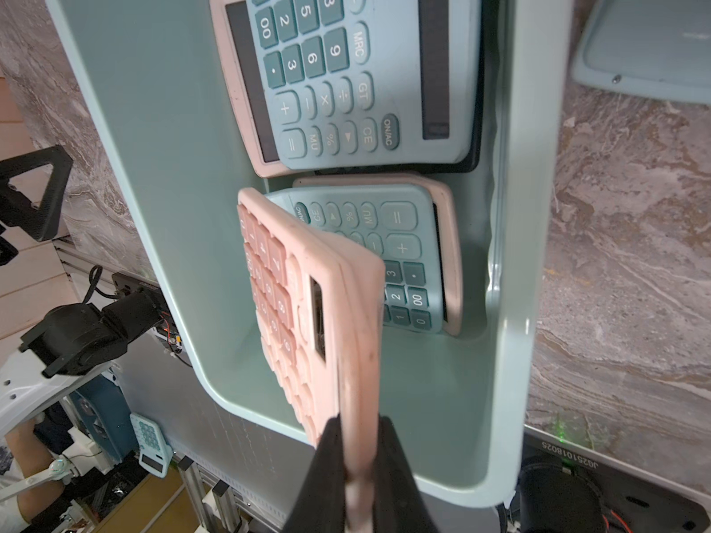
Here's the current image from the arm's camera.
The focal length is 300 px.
- Say whether the satin-smooth aqua plastic storage box located at [529, 276] is located less than 60 millimetres from the camera that shot this.
- No
- how far is it the satin-smooth aqua plastic storage box located at [529, 276] to the spot at pixel [503, 382]
Use millimeters.
- 42 millimetres
- Compare the spot at pixel [24, 203] with the spot at pixel [379, 188]: which one is closer to the camera?
- The spot at pixel [379, 188]
- Guess how far the spot at pixel [585, 384] is from the lens. Use millimeters.
- 247 millimetres
- does the spot at pixel [361, 485] sit closer to the lens than the spot at pixel [458, 465] does
- Yes
- Which one is more distant from the lens: the spot at pixel [487, 472] or the spot at pixel [503, 382]?
- The spot at pixel [487, 472]
- I'd like to know the distance between the spot at pixel [487, 472] and the spot at pixel [585, 384]. Use millimeters.
- 174 millimetres
